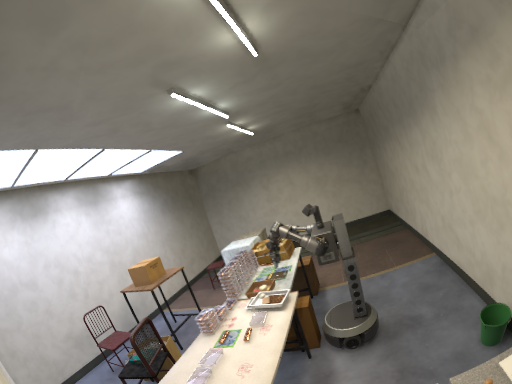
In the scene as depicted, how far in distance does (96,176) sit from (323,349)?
13.284 feet

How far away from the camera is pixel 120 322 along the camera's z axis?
3.022m

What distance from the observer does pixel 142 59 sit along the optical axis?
1.243 metres

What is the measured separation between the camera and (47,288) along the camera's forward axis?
2.124m

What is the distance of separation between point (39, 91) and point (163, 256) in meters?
4.126

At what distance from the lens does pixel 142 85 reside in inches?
61.01

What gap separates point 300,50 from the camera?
180.4cm

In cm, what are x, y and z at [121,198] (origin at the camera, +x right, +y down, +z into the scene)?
(-248.3, 12.0, 396.2)

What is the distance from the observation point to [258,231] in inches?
201.88

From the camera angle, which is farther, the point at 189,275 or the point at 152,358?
the point at 189,275

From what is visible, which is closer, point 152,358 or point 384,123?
point 152,358

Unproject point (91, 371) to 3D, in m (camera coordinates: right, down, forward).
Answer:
(-2.293, 2.503, 2.117)

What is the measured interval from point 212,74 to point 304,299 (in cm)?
217.7

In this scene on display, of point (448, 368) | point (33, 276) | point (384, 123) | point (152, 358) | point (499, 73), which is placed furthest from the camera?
point (384, 123)

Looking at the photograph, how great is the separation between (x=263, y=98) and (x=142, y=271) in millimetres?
2645

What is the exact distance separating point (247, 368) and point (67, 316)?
2836mm

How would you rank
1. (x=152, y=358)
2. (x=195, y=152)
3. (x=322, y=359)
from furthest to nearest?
(x=195, y=152)
(x=322, y=359)
(x=152, y=358)

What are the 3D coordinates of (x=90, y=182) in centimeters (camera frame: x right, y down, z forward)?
(-277.2, -15.9, 336.6)

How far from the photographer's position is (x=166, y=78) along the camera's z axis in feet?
5.248

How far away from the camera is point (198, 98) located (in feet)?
7.198

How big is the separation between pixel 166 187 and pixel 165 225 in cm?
94.1

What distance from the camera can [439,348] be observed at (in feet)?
4.099

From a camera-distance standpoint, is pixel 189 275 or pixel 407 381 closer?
pixel 407 381
